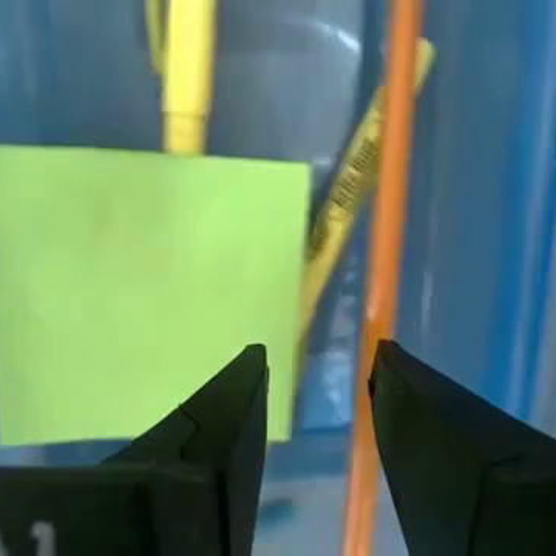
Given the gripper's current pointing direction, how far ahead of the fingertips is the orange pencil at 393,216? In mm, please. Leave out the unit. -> 12
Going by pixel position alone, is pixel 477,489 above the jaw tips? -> no
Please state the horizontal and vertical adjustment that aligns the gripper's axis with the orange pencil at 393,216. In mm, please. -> right 16 and up 30
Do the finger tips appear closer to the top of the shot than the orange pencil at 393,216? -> no
